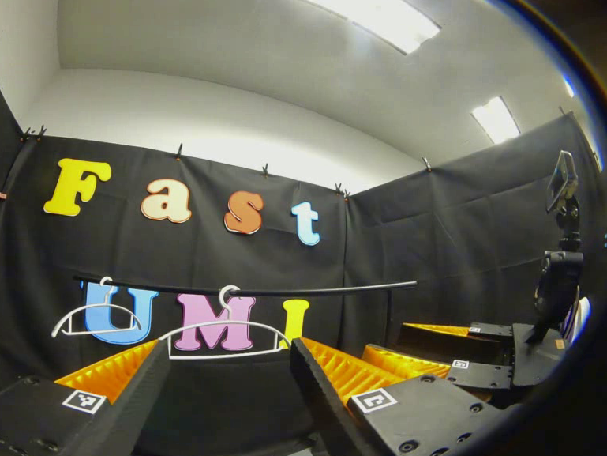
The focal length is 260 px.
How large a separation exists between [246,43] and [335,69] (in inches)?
35.21

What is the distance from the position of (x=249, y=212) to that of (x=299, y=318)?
0.662m

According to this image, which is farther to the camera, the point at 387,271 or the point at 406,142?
the point at 406,142

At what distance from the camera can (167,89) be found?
5.907 feet

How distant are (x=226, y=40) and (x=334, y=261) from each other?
89.69 inches

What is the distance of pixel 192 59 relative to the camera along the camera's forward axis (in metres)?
1.763

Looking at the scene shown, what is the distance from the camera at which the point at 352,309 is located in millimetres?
1314

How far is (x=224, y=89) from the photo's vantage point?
7.007 feet

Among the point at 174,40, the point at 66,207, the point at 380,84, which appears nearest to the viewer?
the point at 66,207

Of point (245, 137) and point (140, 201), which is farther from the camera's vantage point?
point (245, 137)

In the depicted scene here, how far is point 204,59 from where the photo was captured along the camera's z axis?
70.71 inches

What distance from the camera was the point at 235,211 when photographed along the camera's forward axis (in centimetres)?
122.6

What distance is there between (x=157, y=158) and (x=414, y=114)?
2799 mm

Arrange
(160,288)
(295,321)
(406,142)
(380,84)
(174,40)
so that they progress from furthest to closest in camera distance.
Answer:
(406,142) → (380,84) → (174,40) → (295,321) → (160,288)

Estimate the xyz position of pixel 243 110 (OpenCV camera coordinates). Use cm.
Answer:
(-50.1, -127.9, 212.2)

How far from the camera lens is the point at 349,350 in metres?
1.219

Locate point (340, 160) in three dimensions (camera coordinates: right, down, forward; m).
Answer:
(0.397, -0.740, 2.424)

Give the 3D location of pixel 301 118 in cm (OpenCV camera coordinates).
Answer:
(4.2, -127.6, 240.4)

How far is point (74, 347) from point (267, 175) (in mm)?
1412

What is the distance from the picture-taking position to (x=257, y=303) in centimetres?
110.8

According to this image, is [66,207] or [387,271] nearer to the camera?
[66,207]

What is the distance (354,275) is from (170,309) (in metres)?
0.915

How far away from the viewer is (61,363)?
510mm
